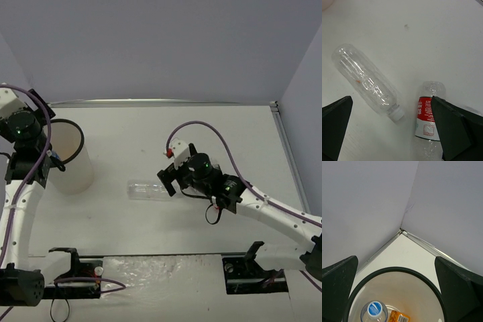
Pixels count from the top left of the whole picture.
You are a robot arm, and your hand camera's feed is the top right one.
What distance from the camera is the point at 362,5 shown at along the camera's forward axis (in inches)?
15.03

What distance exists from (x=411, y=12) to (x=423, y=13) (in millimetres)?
40

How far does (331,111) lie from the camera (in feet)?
0.311

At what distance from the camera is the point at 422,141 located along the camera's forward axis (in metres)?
0.277

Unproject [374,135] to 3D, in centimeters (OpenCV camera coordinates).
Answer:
(-6.7, 13.0, 30.7)

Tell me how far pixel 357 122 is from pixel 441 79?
9.70 inches

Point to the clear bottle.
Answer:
[367,83]

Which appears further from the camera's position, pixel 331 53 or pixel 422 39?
pixel 422 39

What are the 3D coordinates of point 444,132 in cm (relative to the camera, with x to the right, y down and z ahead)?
(3.4, 4.3, 11.3)

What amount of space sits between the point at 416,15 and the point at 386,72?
209mm

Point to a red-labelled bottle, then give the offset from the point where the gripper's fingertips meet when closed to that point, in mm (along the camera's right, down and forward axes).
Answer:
(428,119), offset (67, 61, 135)

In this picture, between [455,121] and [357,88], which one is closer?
[455,121]

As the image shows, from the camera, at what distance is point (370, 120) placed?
31.3 cm

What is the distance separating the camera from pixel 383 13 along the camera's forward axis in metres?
0.389

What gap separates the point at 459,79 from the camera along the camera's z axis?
0.385 m

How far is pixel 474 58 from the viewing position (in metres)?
0.412

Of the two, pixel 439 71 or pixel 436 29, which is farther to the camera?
pixel 436 29

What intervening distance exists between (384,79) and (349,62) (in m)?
0.103

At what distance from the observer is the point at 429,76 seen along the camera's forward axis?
0.370 metres
